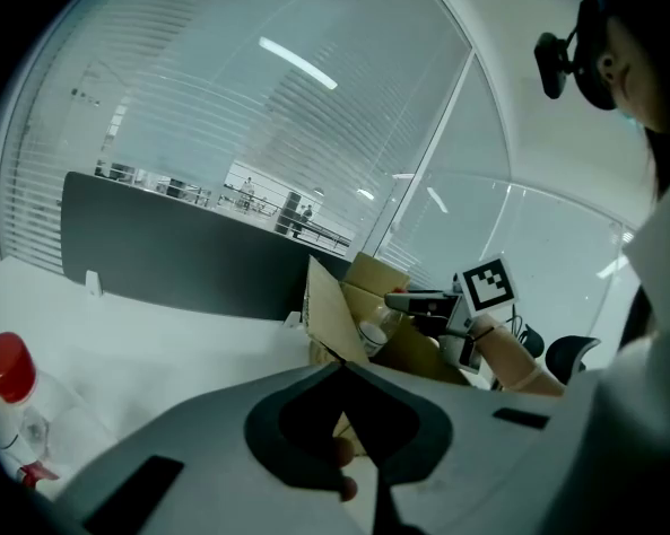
distance to the spot at <447, 139> minus distance to the spot at <402, 307>: 30.2 cm
depth reading for the spot at <488, 246>: 124.0 cm
the spot at <353, 142> compared to the spot at <248, 156>, nearer: The spot at <248, 156>
the spot at <386, 205> distance to camera: 57.6 cm
